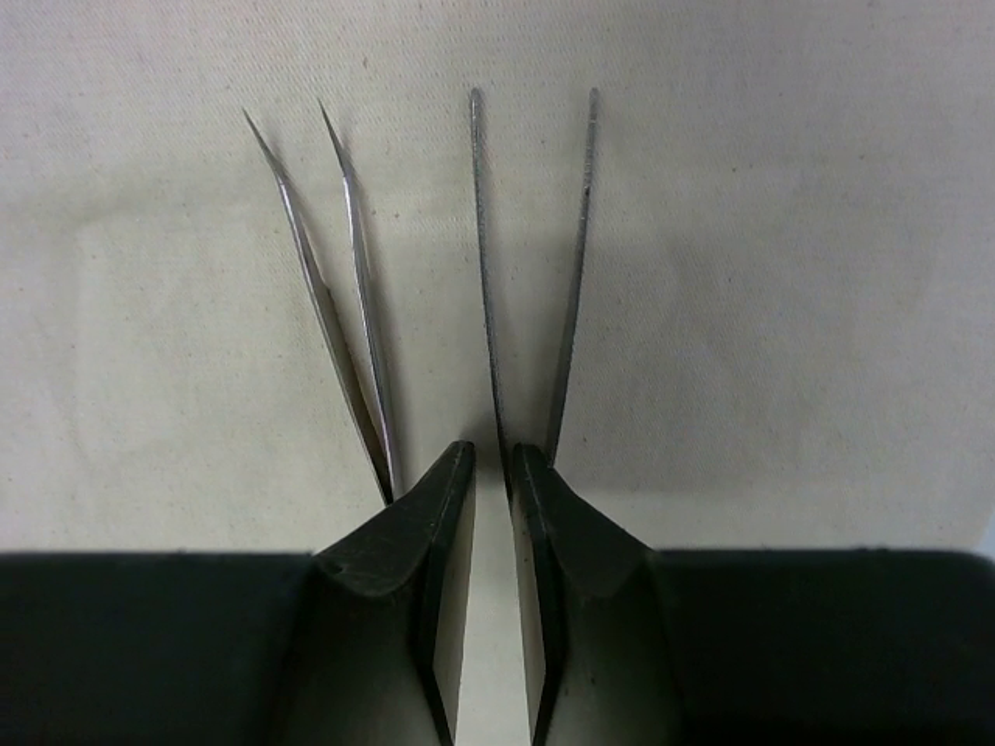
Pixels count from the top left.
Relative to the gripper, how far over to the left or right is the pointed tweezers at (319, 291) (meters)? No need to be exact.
left: 0.03 meters
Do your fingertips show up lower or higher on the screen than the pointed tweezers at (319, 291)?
lower
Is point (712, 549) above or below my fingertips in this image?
below
